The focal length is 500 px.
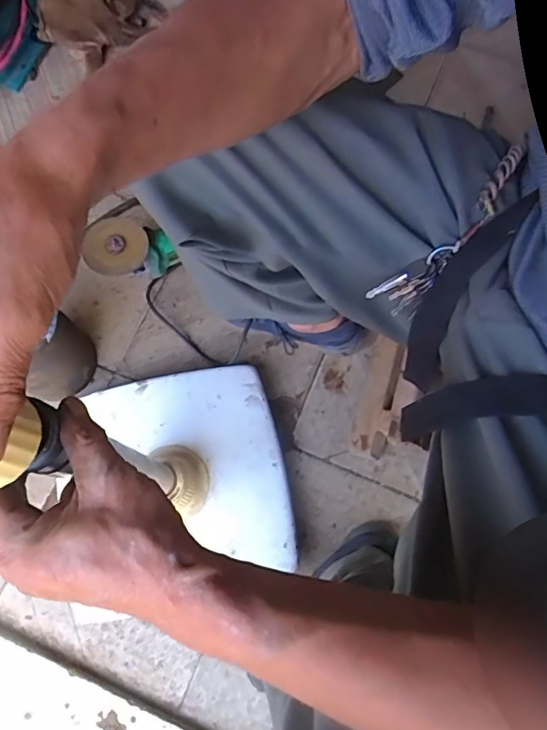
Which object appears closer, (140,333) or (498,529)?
(498,529)

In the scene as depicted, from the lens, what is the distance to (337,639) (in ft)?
0.765

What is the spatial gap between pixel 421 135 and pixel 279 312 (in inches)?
12.04

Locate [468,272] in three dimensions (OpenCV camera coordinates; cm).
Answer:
(16.8, -7.9, 43.3)

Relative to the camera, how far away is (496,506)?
53.1cm

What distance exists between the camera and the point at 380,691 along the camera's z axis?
0.734 ft

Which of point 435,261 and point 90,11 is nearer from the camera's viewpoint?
point 435,261

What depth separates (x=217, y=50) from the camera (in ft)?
0.848

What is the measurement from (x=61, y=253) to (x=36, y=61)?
1059mm

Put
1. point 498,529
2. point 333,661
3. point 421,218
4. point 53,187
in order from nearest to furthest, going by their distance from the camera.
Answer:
point 53,187 < point 333,661 < point 421,218 < point 498,529

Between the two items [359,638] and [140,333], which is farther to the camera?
[140,333]

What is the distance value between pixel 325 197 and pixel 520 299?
18.3 cm

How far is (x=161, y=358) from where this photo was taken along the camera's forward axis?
835 mm

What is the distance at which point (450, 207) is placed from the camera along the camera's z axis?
439mm

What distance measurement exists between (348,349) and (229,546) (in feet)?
1.155

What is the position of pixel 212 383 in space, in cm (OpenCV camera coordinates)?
(-9.4, 2.8, 76.9)

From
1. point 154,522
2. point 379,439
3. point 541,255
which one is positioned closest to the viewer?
point 154,522

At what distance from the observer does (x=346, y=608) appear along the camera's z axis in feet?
0.823

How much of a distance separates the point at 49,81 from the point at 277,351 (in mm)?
724

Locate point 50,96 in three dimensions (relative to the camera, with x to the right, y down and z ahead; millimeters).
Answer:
(-449, -540, 1009)

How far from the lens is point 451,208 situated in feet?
1.442

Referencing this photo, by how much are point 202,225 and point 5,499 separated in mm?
274

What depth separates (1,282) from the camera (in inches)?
7.58
